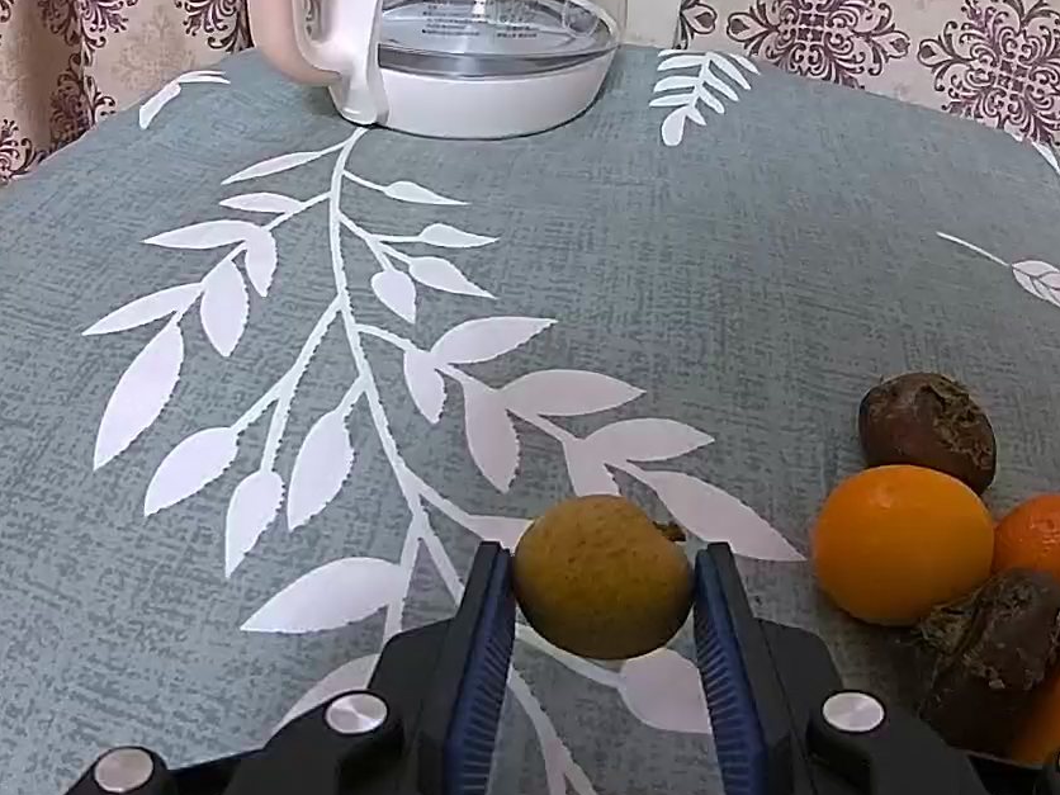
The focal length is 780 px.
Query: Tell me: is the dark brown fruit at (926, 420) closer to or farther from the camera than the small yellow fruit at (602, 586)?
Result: farther
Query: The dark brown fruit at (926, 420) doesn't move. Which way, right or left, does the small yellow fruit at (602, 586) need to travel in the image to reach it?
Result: right
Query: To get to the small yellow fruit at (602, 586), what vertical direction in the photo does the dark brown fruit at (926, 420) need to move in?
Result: down
